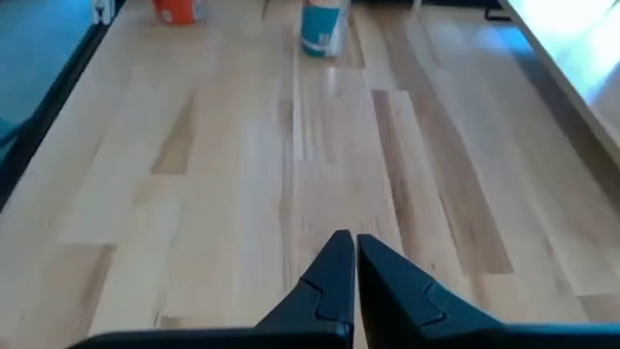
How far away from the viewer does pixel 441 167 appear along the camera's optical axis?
1.203 ft

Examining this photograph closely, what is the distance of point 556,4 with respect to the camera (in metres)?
0.521

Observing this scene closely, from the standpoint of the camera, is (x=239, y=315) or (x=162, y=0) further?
(x=162, y=0)

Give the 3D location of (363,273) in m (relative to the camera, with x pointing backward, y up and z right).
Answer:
(-0.084, -0.022, 0.012)

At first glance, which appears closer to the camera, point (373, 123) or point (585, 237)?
point (585, 237)

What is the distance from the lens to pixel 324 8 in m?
0.421

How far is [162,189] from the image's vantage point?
33.0 cm

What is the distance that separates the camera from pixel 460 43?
52.2 centimetres

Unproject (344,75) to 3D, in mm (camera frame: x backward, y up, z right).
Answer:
(-455, 117, 42)

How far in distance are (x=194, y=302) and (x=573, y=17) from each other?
0.577 metres

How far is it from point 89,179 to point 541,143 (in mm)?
442

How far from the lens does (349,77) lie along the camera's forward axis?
452 mm

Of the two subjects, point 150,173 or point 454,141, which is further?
point 454,141

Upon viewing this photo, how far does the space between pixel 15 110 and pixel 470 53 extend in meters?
0.522

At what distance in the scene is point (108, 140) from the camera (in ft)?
1.190

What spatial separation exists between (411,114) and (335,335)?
1.324 feet

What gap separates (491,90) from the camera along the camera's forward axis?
45.5 cm

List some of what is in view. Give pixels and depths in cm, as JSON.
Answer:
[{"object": "silver-blue can", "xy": [322, 15], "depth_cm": 42.9}]
